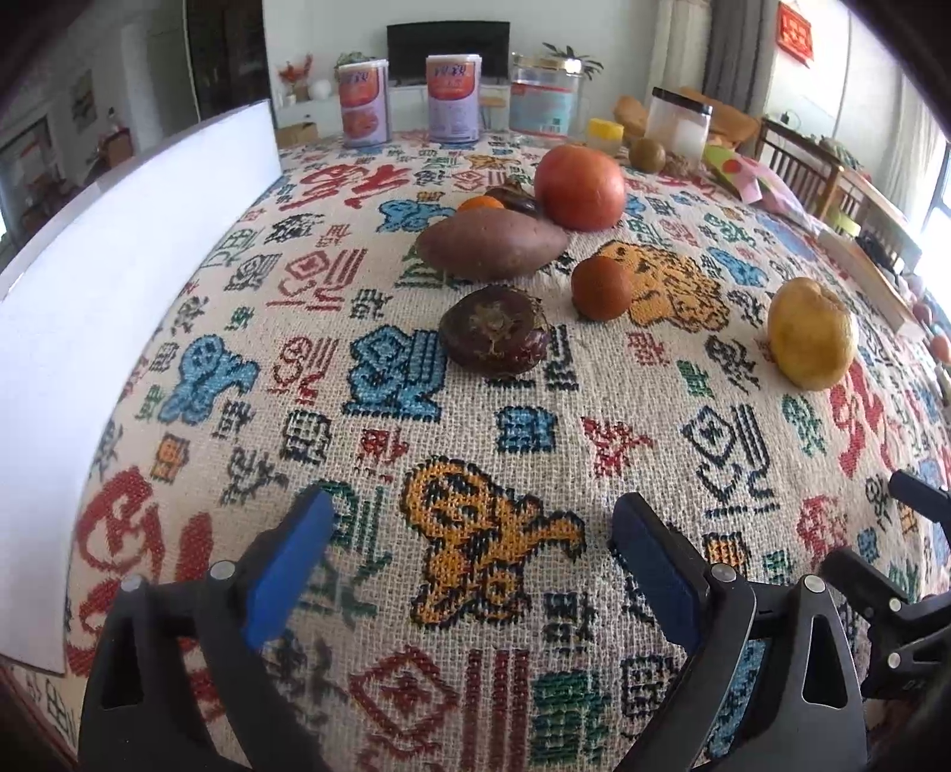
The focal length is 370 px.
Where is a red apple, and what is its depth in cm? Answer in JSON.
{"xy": [579, 187], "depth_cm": 20.2}
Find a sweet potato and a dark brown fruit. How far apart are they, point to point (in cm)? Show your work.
Sweet potato: pixel (493, 243), depth ≈ 16.4 cm
Dark brown fruit: pixel (494, 330), depth ≈ 13.5 cm
Offset across the image ≈ 4.8 cm
Depth offset = 16.4 - 13.5 = 2.9 cm
Straight-line distance = sqrt(offset across the image^2 + depth offset^2) = sqrt(4.8^2 + 2.9^2) = 5.6 cm
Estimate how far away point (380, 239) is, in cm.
22.0
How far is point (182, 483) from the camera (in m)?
0.11
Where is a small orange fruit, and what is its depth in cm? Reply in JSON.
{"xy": [601, 288], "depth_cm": 15.6}
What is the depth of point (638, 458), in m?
0.13
